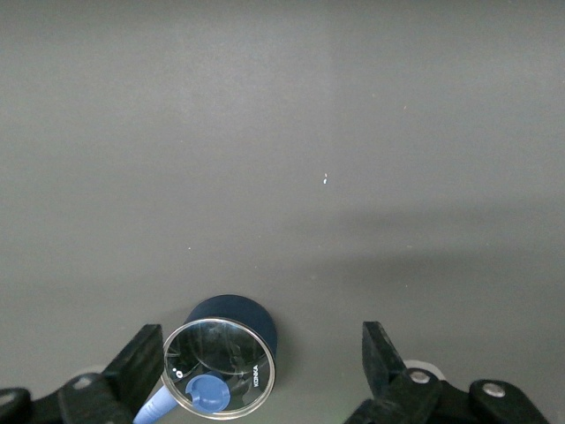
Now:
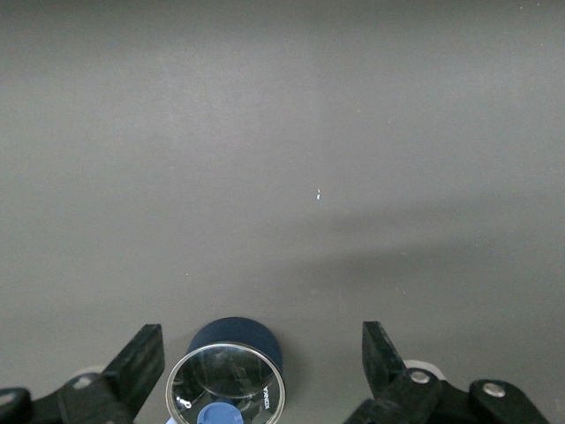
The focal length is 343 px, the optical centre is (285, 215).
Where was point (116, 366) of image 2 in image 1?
on the gripper
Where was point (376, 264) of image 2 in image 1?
[379, 255]
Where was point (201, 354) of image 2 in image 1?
[198, 326]
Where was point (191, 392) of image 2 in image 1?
[185, 364]
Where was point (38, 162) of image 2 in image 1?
[53, 127]
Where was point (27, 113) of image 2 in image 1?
[45, 78]
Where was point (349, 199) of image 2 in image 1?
[356, 186]
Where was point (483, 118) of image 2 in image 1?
[506, 111]
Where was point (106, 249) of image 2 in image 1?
[113, 217]
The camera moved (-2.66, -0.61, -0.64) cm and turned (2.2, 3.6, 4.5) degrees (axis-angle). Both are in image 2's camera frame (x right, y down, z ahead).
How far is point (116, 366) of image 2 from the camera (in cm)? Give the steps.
Match in image 1: it moves with the camera, so can't triangulate
Depth by eye ≈ 11.7 cm
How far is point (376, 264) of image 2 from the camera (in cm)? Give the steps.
Match in image 1: (379, 255)
Lens distortion: small
With the camera's turn undone = (379, 255) rotated by (-2.2, -3.6, -4.5) degrees = (360, 261)
Parallax in x = 360 - 376 = -16 px
Pixels from centre = 360 - 285 = 75 px
Depth = (focal length × move right - pixels from centre × move ahead) / parallax = (343 × (-2.66) - 75 × (-0.64)) / (-16) = (-912.38 - (-48)) / (-16) = -864.38 / (-16) = 54.0 cm
